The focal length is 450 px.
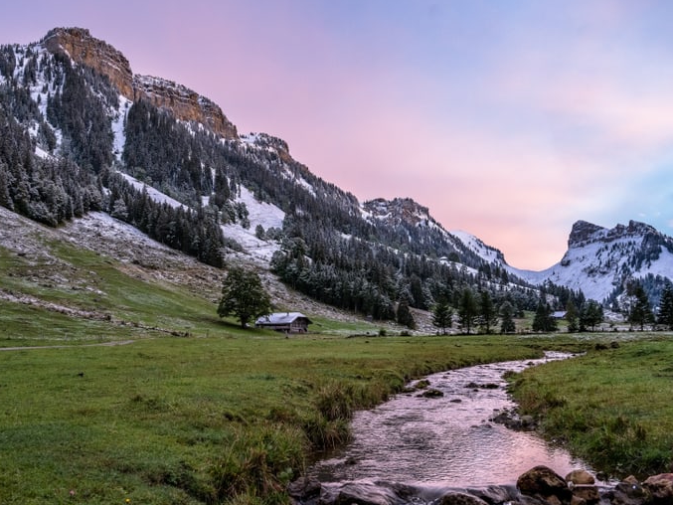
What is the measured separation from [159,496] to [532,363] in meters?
58.9

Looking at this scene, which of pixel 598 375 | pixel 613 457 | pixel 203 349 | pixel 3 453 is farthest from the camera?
pixel 203 349

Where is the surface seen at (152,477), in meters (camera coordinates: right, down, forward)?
(-5.90, 7.21, 14.04)

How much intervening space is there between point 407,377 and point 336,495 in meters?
31.1

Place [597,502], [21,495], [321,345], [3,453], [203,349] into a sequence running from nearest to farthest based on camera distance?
[21,495] < [3,453] < [597,502] < [203,349] < [321,345]

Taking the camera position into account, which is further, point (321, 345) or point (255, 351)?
point (321, 345)

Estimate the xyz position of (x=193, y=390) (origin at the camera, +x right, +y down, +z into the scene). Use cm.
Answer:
(-846, 812, 2594)

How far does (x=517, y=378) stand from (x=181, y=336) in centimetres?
5117

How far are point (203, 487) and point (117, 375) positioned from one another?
20459 millimetres

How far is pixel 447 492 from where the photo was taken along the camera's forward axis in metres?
16.8

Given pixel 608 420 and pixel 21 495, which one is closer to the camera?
pixel 21 495

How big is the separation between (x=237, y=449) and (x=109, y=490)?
5658 mm

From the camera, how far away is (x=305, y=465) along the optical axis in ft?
63.6

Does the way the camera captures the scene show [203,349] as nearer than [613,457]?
No

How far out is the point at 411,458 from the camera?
69.6 ft

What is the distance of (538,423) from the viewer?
1078 inches

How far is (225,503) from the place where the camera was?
46.0ft

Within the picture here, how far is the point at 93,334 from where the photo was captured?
63.4m

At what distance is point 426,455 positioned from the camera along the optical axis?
71.2ft

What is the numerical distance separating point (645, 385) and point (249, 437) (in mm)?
25832

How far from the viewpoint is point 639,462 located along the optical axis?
1886cm

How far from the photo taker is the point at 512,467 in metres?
20.2

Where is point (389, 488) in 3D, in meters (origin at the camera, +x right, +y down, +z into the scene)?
(1.94, 8.94, 17.19)
